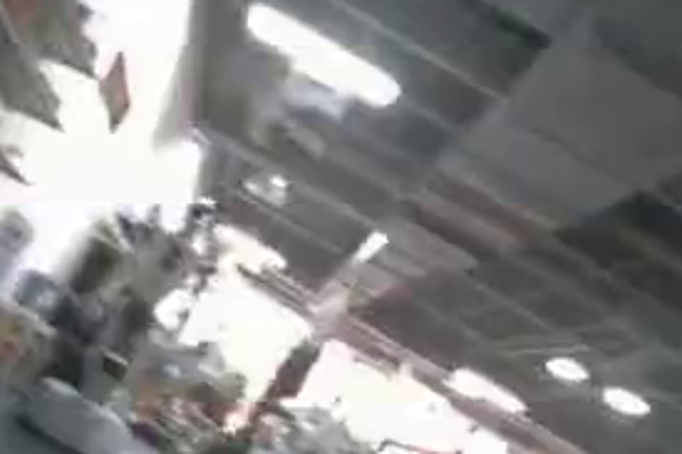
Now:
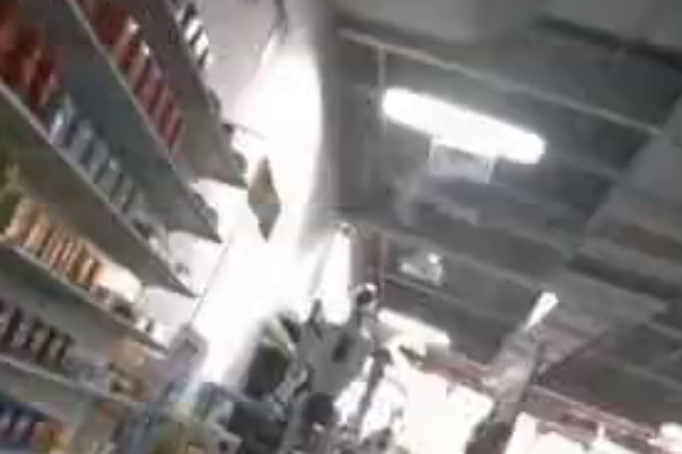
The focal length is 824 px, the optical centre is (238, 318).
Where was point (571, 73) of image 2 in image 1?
[431, 24]
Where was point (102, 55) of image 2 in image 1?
out of view
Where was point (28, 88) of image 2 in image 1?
out of view
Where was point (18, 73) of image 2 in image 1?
out of view
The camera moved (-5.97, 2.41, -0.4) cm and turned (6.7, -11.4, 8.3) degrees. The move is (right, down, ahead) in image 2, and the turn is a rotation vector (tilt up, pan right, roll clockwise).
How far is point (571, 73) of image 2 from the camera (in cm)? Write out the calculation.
Same point in image 1: (431, 24)
Lens distortion: small
Without the rotation = (431, 24) rotated by (-6.7, 11.4, -8.3) degrees = (563, 77)
Parallax in x = 563 - 571 = -8 px, too small to triangulate
Depth ≈ 507.0 cm
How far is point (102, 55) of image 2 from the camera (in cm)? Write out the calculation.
Same point in image 1: out of view, so can't triangulate
Depth ≈ 233.4 cm
